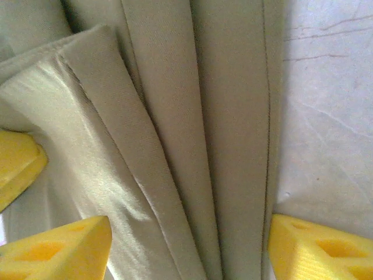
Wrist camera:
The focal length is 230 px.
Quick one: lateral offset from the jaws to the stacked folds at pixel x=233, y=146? Roughly 1.7 centimetres to the right.
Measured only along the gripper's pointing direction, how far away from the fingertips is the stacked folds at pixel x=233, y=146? I'd say 0.8 centimetres.
